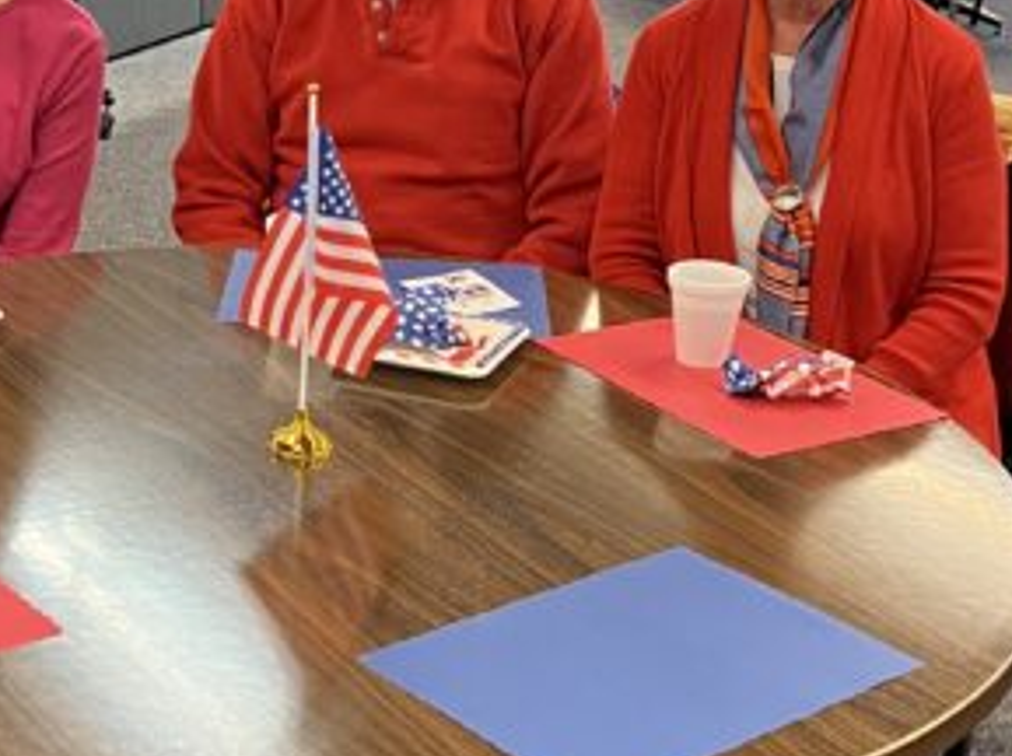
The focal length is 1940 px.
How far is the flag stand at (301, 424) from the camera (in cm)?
163.6
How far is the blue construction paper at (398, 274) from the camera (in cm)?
205.5
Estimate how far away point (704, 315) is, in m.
1.807
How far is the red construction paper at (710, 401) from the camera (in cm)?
177.6
